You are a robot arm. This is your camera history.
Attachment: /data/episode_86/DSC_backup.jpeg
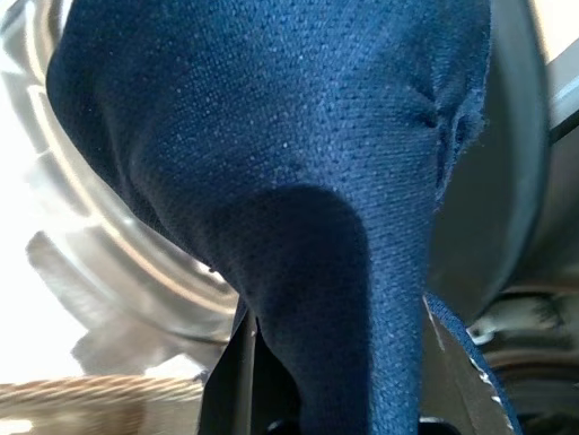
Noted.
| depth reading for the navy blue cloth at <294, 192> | 5.9 centimetres |
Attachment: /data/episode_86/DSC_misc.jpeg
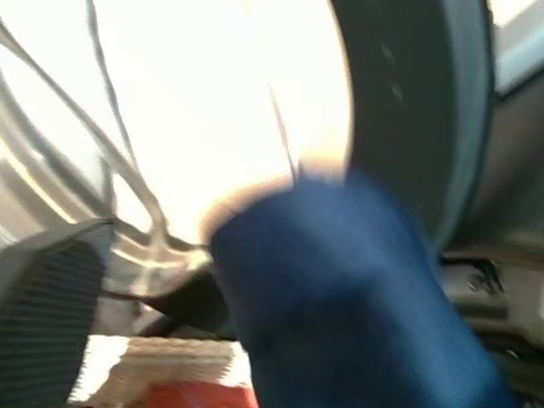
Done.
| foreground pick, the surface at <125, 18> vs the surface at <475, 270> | The surface at <125, 18> |
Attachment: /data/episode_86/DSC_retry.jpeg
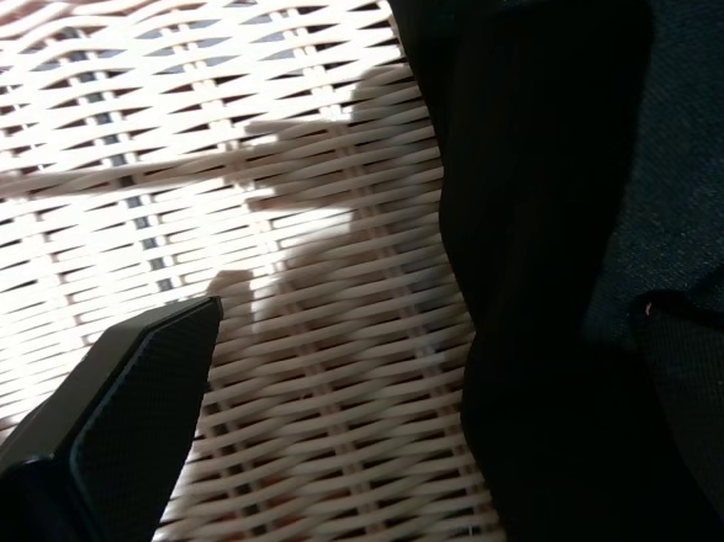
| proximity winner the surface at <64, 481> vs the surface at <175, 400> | The surface at <64, 481> |
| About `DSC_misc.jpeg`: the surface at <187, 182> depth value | 28.4 centimetres |
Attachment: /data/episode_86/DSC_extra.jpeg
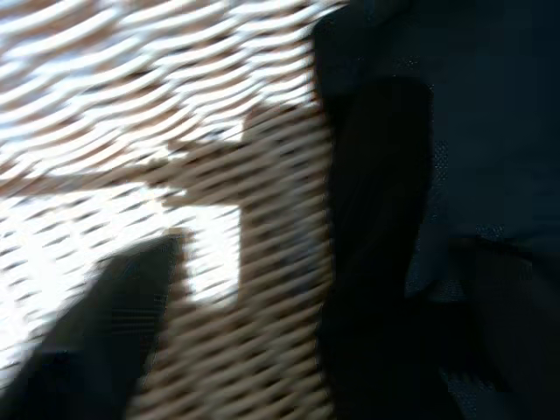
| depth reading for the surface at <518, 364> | 8.0 centimetres |
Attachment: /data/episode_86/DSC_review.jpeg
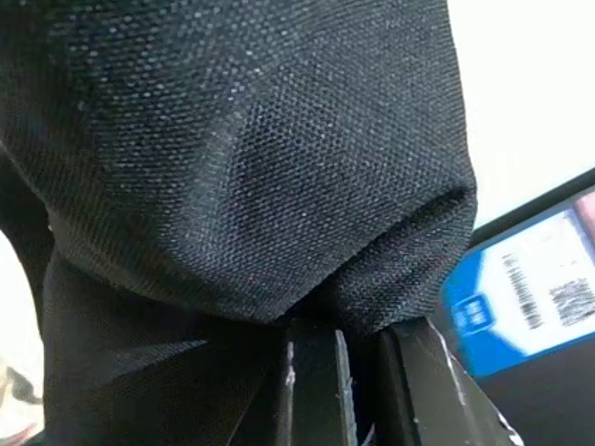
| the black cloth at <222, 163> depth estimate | 7.8 centimetres |
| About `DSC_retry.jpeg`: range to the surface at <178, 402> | 9.0 centimetres |
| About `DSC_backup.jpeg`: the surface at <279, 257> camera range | 6.3 centimetres |
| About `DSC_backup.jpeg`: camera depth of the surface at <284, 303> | 6.5 centimetres |
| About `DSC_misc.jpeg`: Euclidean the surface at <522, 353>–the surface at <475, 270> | 5.0 centimetres |
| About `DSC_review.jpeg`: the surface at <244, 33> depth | 7.1 centimetres |
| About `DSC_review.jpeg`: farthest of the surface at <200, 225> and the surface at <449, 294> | The surface at <449, 294> |
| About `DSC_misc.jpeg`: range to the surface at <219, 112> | 24.9 centimetres |
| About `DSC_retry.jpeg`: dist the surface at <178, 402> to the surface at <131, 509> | 2.1 centimetres |
